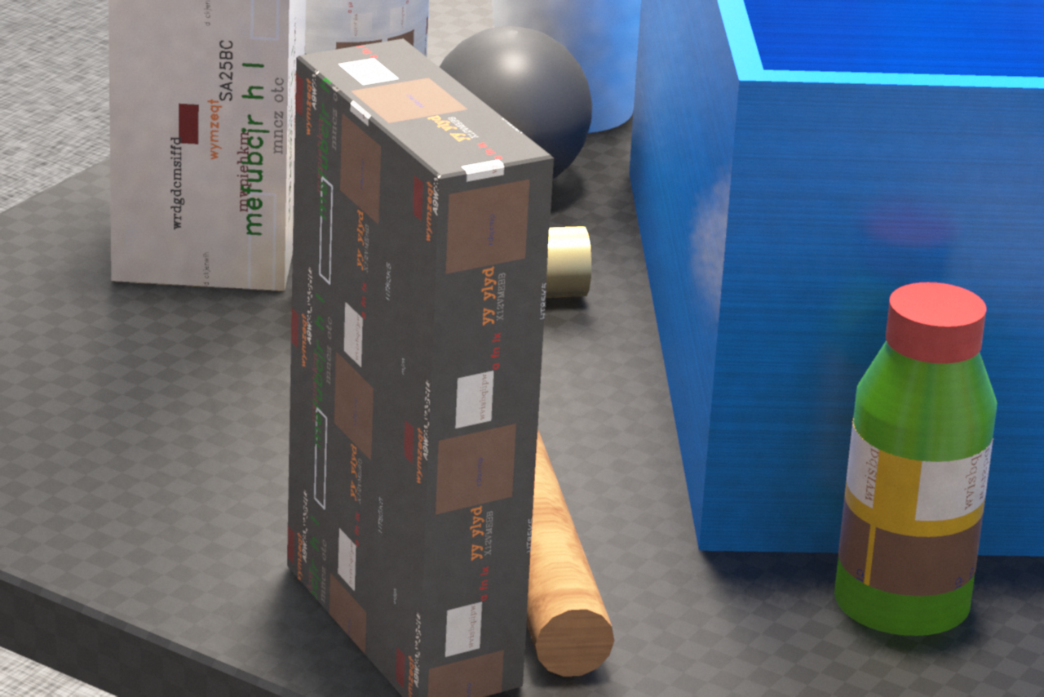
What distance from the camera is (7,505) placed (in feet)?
3.598

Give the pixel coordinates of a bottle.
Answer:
[918, 467]

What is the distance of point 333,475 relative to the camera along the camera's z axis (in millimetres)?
1022

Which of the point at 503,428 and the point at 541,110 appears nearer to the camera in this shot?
the point at 503,428

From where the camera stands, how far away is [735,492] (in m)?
1.083

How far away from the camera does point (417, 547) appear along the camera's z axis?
97.5 cm

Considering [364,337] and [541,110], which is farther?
[541,110]

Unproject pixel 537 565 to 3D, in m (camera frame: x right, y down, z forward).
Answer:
(0.005, 0.068, 1.035)

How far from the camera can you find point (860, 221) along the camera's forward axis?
3.408 feet

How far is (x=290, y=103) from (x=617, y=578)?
252 mm

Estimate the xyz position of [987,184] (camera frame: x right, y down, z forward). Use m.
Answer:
(0.147, -0.052, 1.035)

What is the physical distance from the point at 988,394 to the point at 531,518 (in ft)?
0.506

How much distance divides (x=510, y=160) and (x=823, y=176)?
143mm

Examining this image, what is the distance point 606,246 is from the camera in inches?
50.97

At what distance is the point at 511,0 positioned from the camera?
1368 mm

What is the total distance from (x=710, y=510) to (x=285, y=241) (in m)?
0.233

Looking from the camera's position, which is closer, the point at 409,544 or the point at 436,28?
the point at 409,544

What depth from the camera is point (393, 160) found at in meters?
0.939
